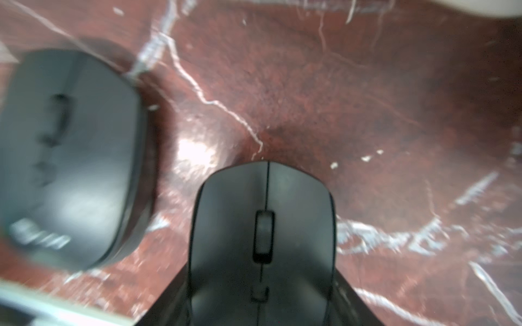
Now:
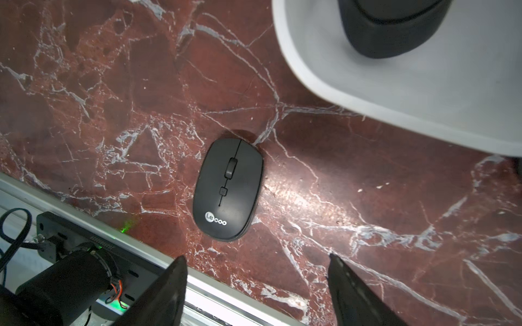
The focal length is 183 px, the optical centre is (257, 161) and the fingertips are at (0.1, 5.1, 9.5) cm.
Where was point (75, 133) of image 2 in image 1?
out of view
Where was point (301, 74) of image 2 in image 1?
out of view
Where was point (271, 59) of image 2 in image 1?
out of view
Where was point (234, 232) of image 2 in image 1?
[99, 252]
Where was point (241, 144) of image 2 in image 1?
[87, 65]
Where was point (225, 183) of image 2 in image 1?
[48, 155]
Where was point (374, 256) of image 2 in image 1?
[350, 267]
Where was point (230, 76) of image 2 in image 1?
out of view
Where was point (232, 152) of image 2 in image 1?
[59, 82]
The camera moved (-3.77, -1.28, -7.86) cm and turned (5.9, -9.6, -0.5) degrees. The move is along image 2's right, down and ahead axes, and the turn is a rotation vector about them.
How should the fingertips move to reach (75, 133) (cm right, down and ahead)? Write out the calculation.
Same point in image 1: out of view, so can't triangulate
Depth by eye ≈ 21.5 cm
Right of the camera ≈ -21.3 cm
Down from the camera ≈ -3.1 cm
From the fingertips = (right, down, depth) − fingertips = (-21.3, -3.1, 21.5) − (0.1, 5.1, 9.5) = (-21.4, -8.2, 12.0) cm
Would the fingertips close on that exact spot? no
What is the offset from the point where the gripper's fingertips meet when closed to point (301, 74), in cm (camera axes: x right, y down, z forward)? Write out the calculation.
Same point in image 1: out of view, so can't triangulate
Depth by eye ≈ 9.1 cm
Right of the camera ≈ 2.2 cm
Down from the camera ≈ -4.0 cm
From the fingertips = (right, down, depth) − fingertips = (2.2, -4.0, 9.1) − (0.1, 5.1, 9.5) = (2.1, -9.1, -0.4) cm
Would the fingertips close on that exact spot? no
